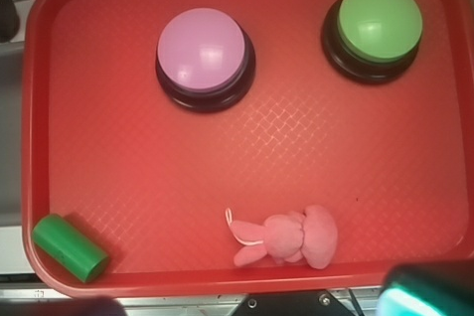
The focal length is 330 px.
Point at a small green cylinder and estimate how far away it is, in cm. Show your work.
Pixel: (71, 248)
Opposite edges: (38, 222), (101, 273)
Span in pixels = √((101 − 38)² + (273 − 222)²) = 81 px
Physical span ≈ 6.6 cm
Distance = focal length × physical span ÷ span in pixels = 330 × 6.6 ÷ 81 = 26.9 cm
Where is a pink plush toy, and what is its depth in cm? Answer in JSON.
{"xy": [292, 237], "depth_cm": 24.9}
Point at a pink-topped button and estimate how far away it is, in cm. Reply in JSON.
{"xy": [204, 57], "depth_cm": 25.2}
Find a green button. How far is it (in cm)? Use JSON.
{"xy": [378, 29], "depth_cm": 25.2}
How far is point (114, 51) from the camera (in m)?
0.290
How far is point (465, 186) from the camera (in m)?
0.287
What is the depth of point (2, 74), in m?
0.299
